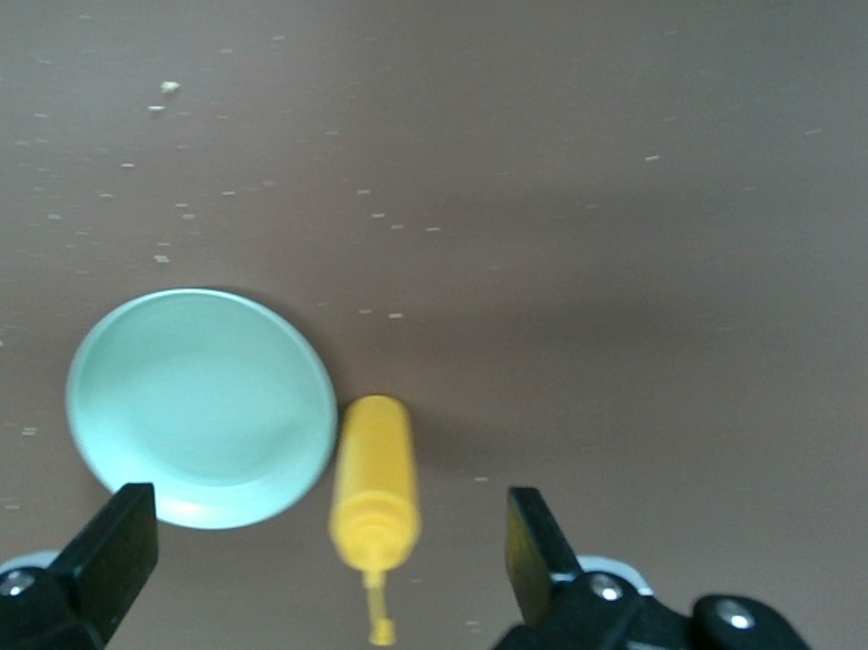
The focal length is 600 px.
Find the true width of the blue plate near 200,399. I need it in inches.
Measured across, the blue plate near 200,399 comes to 7.9 inches.
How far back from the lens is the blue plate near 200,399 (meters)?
The camera sees the blue plate near 200,399 at a depth of 0.469 meters.
